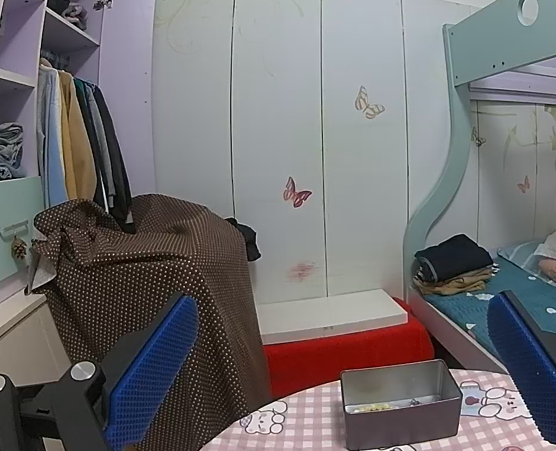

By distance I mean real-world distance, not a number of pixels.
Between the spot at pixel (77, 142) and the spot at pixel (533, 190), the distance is 213 centimetres.
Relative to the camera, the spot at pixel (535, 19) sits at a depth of 85 centimetres.
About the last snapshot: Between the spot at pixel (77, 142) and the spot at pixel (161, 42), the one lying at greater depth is the spot at pixel (161, 42).
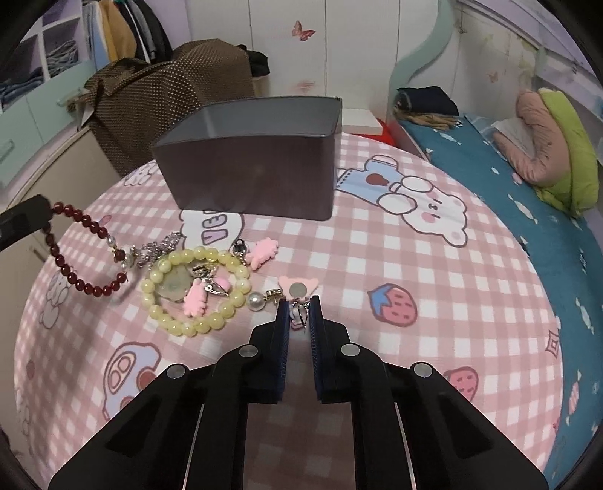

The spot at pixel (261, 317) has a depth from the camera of 13 centimetres.
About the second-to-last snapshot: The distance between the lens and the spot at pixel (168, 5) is 141 centimetres.
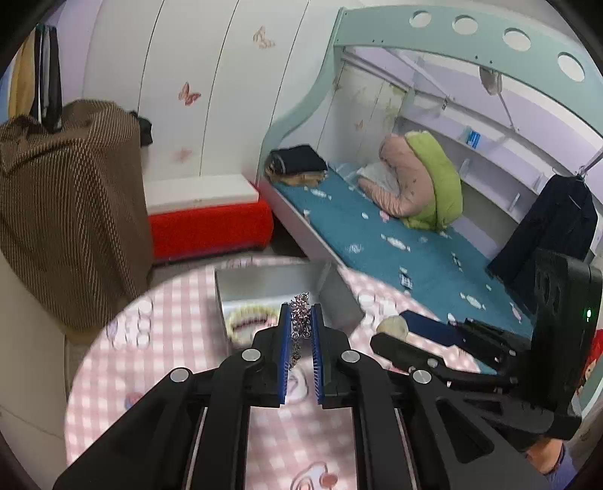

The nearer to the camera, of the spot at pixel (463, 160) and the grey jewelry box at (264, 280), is the grey jewelry box at (264, 280).
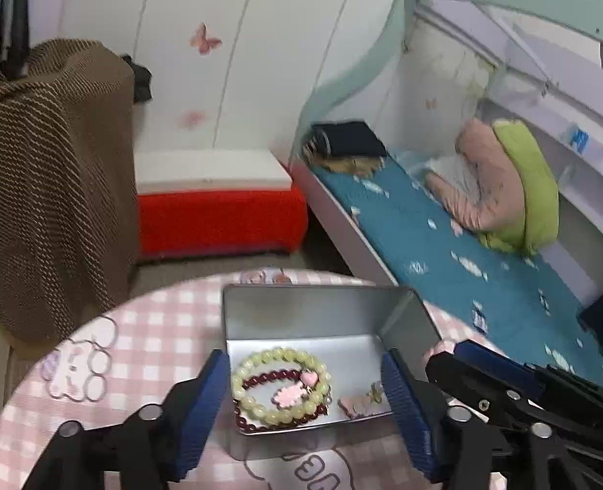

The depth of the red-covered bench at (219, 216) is 110 centimetres.
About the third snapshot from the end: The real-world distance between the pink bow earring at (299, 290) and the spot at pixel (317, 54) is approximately 136 centimetres.
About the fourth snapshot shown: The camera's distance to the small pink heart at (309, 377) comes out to 20 centimetres.
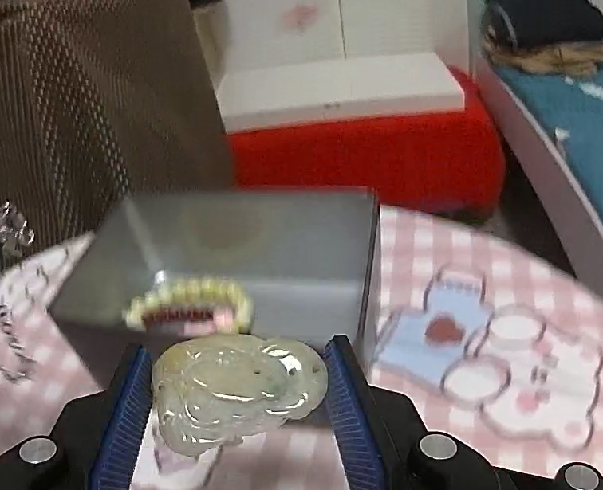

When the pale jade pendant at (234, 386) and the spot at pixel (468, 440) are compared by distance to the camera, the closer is the pale jade pendant at (234, 386).
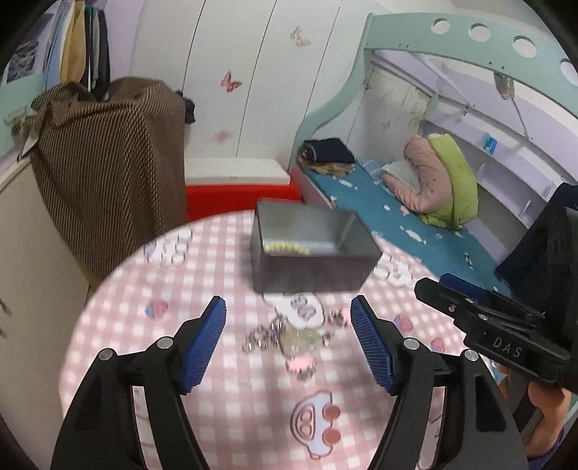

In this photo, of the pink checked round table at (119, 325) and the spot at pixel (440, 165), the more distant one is the spot at pixel (440, 165).
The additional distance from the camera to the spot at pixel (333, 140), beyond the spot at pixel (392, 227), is 31 centimetres.
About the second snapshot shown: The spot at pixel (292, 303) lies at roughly 13 centimetres from the camera.
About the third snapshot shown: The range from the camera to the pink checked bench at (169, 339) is 22 centimetres.
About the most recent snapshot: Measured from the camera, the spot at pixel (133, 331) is 17 centimetres away.
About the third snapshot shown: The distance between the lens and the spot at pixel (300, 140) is 143 centimetres.
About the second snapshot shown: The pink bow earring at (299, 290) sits 13 centimetres from the camera.
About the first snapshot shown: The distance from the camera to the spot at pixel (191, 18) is 143 centimetres.
